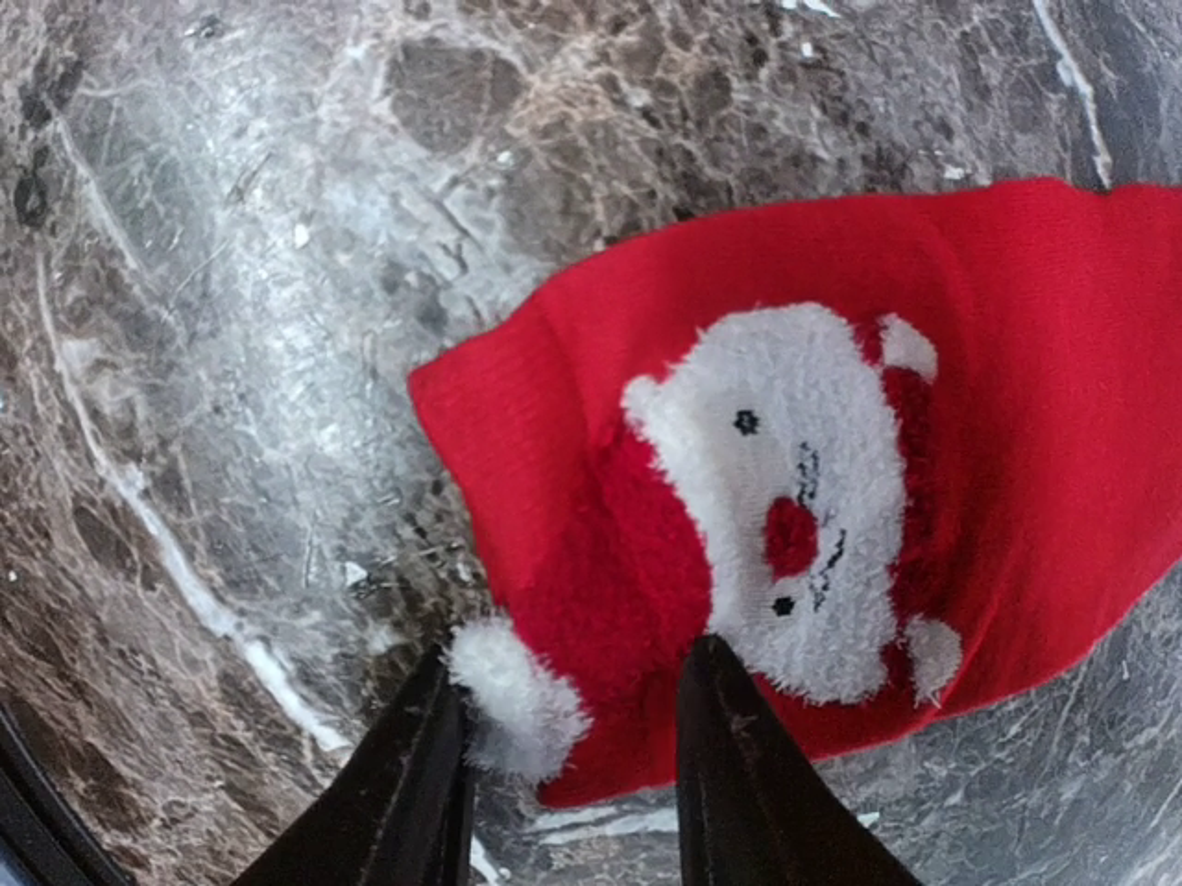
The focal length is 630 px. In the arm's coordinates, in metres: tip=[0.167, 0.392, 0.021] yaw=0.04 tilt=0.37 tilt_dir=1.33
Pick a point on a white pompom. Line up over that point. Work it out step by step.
White pompom: at (514, 698)
Where the gripper would land: (580, 670)
Gap right in the picture ≈ -0.008 m
Gap up in the picture ≈ -0.003 m
Picture right, in the arm's axes = (cos(yaw), sin(yaw)) = (cos(0.04), sin(0.04)) = (0.999, 0.040)
Picture up, in the arm's axes = (-sin(yaw), cos(yaw)) = (-0.040, 0.999)
Move = gap right × picture right + gap up × picture up = -0.008 × (0.999, 0.040) + (-0.003) × (-0.040, 0.999) = (-0.008, -0.003) m
New position = tip + move = (0.167, 0.392) + (-0.008, -0.003) = (0.159, 0.389) m
Length of the move = √((-0.008)² + (-0.003)²) = 0.009 m
Lined up before moving (within 0.02 m)? 0.009 < 0.02, so yes
